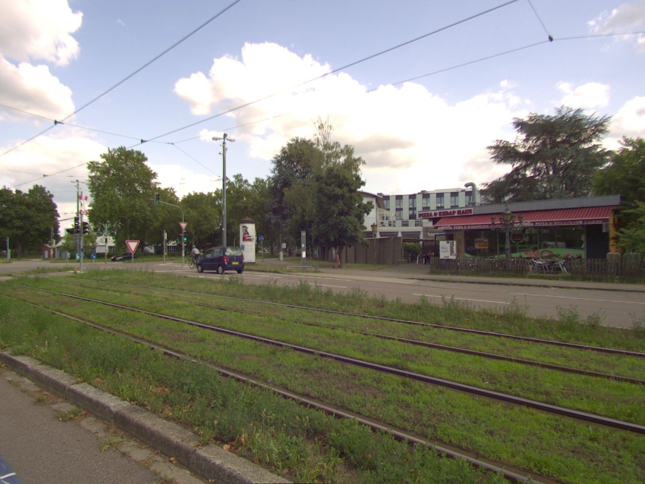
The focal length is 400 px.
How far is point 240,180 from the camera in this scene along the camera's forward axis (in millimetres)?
60420

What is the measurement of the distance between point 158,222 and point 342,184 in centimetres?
4508

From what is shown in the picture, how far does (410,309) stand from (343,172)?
86.9ft

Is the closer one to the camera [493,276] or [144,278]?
[144,278]

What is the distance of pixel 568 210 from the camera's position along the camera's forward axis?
23458 millimetres

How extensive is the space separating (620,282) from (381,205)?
49.5 meters

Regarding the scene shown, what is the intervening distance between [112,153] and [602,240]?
222 ft

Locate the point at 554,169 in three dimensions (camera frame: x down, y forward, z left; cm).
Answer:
(-883, 5255, -2883)

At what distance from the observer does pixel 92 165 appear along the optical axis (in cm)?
6213

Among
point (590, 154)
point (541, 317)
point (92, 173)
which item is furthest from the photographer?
point (92, 173)

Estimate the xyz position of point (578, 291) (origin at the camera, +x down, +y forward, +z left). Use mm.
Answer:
(1827, 15940, -9627)

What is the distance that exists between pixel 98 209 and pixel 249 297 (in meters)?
57.4

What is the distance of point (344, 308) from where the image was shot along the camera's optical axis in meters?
9.73

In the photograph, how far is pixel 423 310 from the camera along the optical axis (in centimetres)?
905

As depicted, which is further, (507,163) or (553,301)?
(507,163)

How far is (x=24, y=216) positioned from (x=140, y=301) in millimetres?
69712

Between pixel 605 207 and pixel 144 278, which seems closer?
pixel 144 278

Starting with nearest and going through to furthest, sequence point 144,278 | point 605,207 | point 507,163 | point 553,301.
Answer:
point 553,301, point 144,278, point 605,207, point 507,163

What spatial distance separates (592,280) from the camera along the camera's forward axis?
63.9 ft

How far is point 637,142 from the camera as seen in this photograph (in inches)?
891

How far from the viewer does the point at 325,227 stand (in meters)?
32.2

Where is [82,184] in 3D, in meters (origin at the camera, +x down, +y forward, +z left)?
(-8.24, 56.69, 35.33)

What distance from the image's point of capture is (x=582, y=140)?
49.3 m
